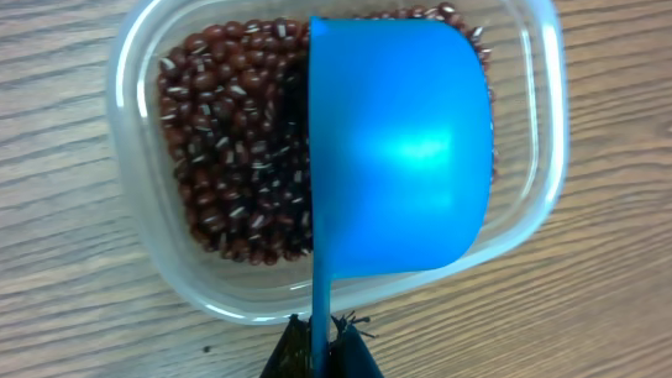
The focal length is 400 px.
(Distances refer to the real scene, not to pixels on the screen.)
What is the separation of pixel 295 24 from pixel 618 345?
319 mm

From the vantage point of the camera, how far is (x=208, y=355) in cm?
20.1

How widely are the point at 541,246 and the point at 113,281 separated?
0.811ft

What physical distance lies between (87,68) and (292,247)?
0.116 meters

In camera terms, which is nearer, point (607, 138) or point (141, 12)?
point (141, 12)

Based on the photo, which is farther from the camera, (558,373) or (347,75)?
(558,373)

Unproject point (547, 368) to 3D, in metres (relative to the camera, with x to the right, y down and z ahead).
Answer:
(0.147, 0.125, 0.275)

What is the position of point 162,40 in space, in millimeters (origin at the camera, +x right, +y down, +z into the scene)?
(-51, -44, 118)

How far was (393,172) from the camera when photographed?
0.313 ft

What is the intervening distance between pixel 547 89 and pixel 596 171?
141mm

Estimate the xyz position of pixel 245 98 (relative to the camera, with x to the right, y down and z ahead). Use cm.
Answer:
(-3.2, -3.2, 14.3)

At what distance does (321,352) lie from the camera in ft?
0.242

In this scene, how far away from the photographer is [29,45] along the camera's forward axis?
6.37 inches

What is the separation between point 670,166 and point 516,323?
0.158m

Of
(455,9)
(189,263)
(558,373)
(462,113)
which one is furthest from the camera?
(558,373)

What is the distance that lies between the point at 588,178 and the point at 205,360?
0.842 feet

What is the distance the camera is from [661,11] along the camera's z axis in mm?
260

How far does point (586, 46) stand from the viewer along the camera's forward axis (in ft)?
0.807

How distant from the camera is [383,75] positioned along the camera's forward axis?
102 mm

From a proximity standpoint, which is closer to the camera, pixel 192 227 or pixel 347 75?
pixel 347 75

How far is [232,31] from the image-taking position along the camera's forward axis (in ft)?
0.458

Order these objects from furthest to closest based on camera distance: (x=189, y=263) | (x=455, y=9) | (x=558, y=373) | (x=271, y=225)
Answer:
(x=558, y=373) → (x=455, y=9) → (x=271, y=225) → (x=189, y=263)

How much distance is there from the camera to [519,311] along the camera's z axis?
0.850 feet
